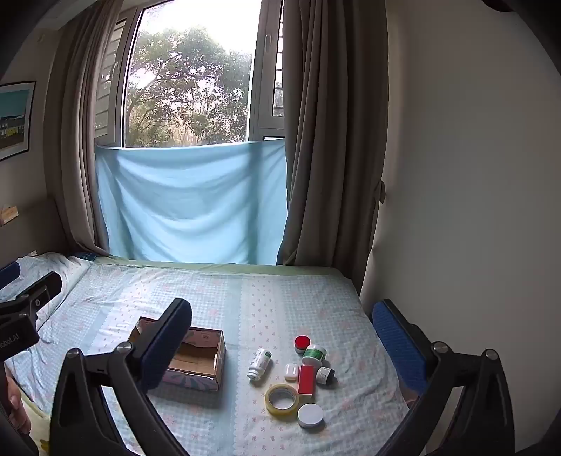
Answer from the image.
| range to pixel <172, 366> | 55.6 cm |
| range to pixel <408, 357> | 7.1 cm |
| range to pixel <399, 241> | 85.2 cm |
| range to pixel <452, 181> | 52.3 cm |
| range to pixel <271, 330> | 74.9 cm |
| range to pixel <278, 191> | 118.7 cm |
